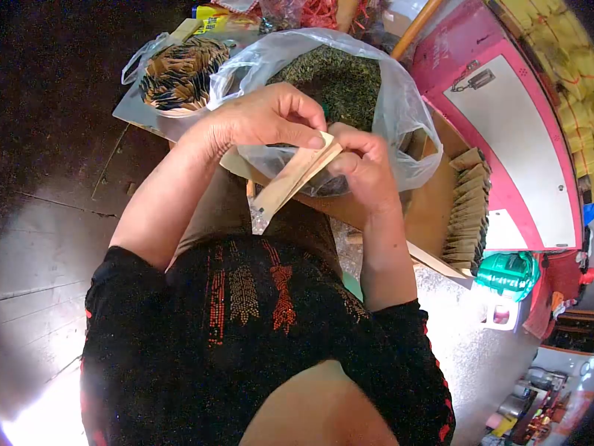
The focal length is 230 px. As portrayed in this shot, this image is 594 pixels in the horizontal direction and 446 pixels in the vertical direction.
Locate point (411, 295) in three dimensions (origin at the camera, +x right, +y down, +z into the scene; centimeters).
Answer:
(18.1, 11.5, 31.4)

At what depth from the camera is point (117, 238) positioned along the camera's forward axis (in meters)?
0.20

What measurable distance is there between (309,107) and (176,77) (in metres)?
0.25

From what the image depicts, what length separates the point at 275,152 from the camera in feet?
1.10

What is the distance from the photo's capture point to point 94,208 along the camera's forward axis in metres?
0.40

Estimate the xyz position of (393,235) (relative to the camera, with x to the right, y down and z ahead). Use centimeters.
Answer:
(12.6, 1.6, 27.9)

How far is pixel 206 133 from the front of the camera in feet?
0.62

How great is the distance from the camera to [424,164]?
0.31 m

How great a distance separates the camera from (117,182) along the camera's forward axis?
0.45m

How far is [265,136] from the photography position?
19.6 centimetres

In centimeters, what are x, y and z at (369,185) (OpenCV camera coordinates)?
(7.9, -4.0, 23.6)

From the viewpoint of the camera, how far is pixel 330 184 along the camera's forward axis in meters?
0.39

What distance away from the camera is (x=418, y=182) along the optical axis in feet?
1.10
